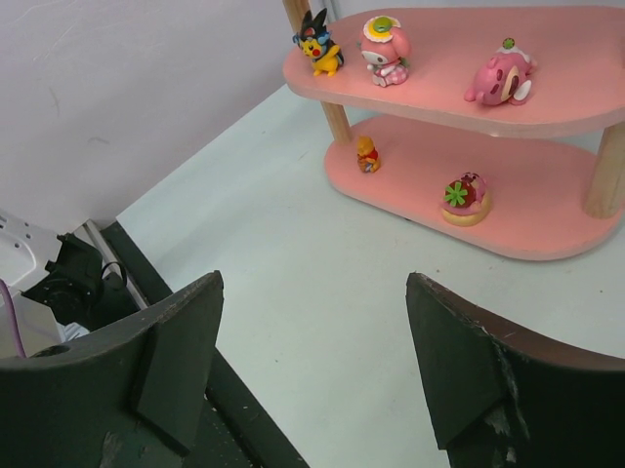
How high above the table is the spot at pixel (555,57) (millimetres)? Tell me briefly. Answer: The spot at pixel (555,57) is 192 millimeters above the table.
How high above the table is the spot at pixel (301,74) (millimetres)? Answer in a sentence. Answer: Relative to the table, the height of the spot at pixel (301,74) is 190 millimeters.
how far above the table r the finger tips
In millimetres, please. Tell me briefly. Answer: The fingertips are 275 millimeters off the table.
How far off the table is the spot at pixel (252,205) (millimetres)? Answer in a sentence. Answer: Relative to the table, the height of the spot at pixel (252,205) is 0 millimeters.
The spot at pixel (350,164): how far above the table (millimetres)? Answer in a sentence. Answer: Measured up from the table, the spot at pixel (350,164) is at 29 millimeters.
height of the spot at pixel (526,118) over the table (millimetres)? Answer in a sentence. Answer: Measured up from the table, the spot at pixel (526,118) is at 190 millimeters.
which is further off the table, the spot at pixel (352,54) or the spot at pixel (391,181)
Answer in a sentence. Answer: Of the spot at pixel (352,54) and the spot at pixel (391,181), the spot at pixel (352,54) is higher.
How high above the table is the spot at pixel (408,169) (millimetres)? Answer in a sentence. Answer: Relative to the table, the height of the spot at pixel (408,169) is 29 millimeters.
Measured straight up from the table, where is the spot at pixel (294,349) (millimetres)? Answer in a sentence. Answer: Relative to the table, the height of the spot at pixel (294,349) is 0 millimeters.
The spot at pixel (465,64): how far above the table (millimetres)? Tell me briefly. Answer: The spot at pixel (465,64) is 191 millimeters above the table.
